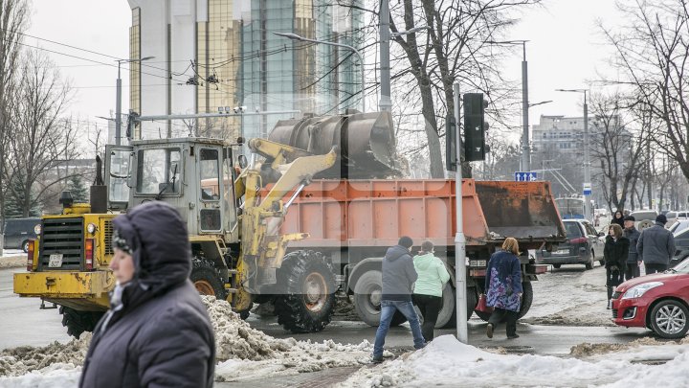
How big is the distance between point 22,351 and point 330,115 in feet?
27.5

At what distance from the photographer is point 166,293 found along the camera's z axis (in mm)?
3322

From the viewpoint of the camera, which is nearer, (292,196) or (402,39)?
(292,196)

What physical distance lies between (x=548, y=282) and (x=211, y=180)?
13326 millimetres

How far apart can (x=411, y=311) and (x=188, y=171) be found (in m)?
4.31

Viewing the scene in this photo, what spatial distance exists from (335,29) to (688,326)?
19.4 metres

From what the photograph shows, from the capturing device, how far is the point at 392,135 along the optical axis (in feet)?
60.2

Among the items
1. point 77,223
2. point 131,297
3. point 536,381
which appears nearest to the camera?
point 131,297

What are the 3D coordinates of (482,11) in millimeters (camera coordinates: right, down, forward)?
(3443, -4551, 24422)

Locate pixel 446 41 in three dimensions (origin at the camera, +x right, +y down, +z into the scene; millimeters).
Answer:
(2601, -3883, 25031)

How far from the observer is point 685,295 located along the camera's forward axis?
47.0 feet

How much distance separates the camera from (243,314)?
1645 cm

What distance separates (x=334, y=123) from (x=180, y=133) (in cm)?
5290

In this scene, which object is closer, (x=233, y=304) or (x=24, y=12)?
(x=233, y=304)

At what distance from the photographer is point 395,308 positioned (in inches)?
504

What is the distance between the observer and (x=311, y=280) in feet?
53.7

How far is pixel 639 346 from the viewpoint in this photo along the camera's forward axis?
40.7ft

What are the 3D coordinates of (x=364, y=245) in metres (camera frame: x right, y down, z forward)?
(0.34, 0.89, 16.81)

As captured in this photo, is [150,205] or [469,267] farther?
[469,267]

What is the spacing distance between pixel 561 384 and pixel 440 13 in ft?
54.2

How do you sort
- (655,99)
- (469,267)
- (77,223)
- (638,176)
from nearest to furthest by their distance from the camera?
(77,223) < (469,267) < (655,99) < (638,176)

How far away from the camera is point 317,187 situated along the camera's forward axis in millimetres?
17234

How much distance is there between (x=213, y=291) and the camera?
1470cm
